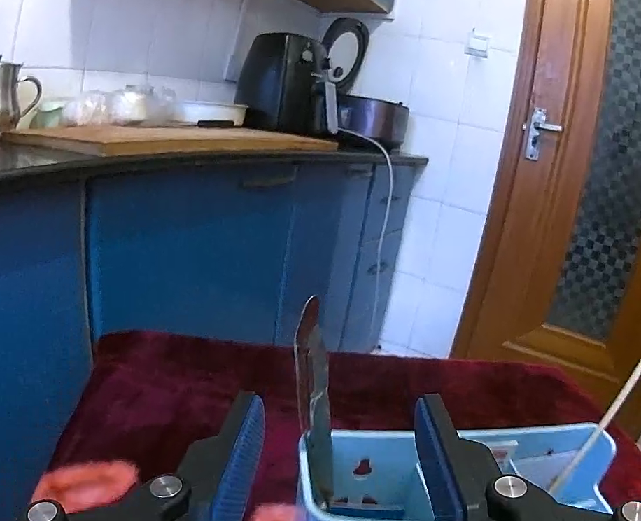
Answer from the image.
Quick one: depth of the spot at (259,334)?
36.1 in
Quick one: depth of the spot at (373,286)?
57.7 in
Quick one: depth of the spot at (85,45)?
32.4 in
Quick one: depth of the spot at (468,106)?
54.5 in
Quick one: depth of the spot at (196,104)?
36.7 in
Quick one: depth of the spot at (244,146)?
26.7 in
